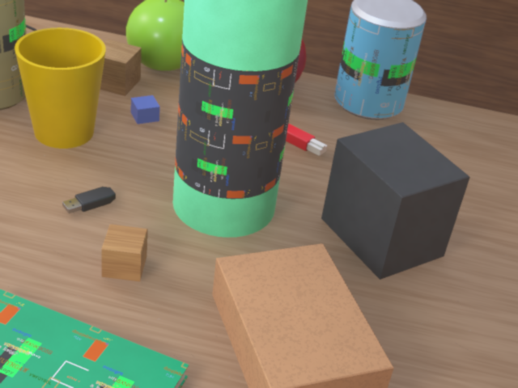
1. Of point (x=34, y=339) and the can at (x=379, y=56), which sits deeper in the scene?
The can at (x=379, y=56)
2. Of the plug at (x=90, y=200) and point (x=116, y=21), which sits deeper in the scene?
Point (x=116, y=21)
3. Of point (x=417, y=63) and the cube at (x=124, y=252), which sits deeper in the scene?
Point (x=417, y=63)
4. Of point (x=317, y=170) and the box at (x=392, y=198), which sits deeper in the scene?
Point (x=317, y=170)
